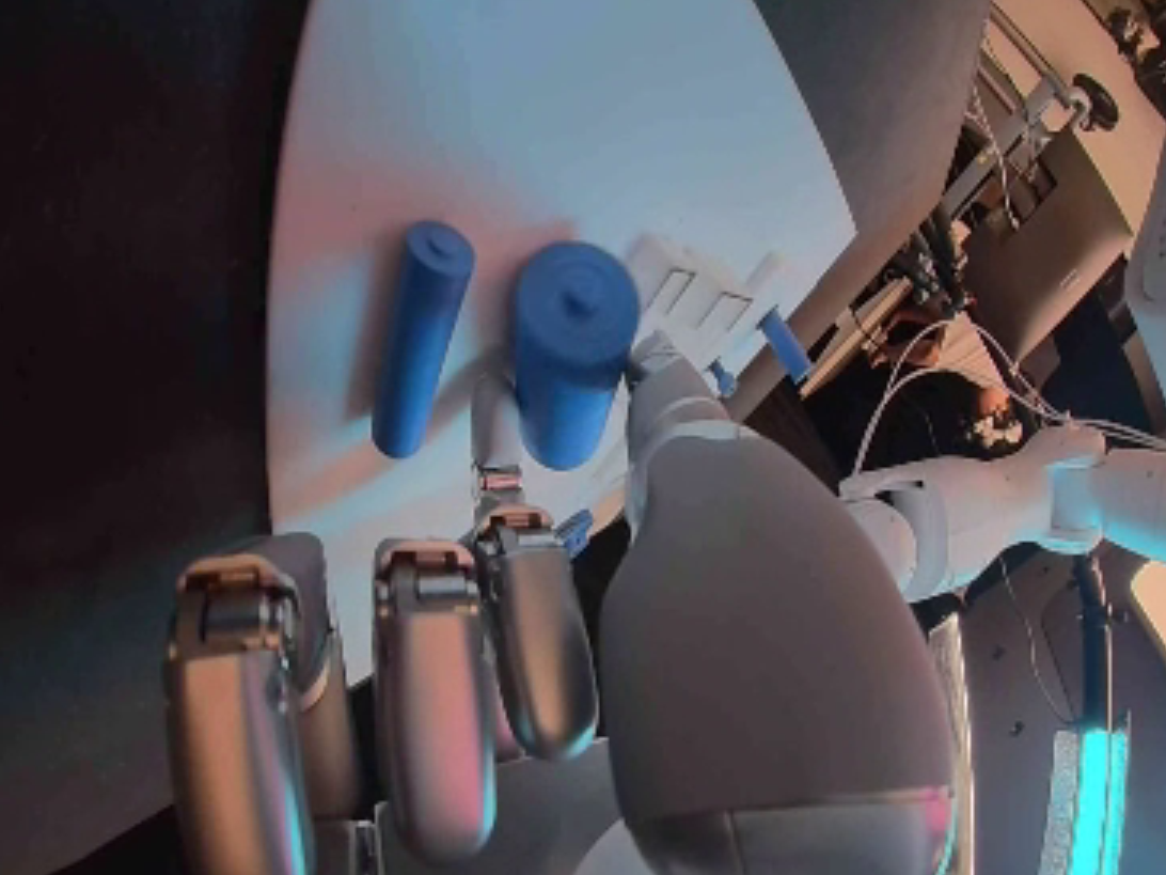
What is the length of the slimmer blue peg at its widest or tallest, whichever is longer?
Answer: around 48 millimeters
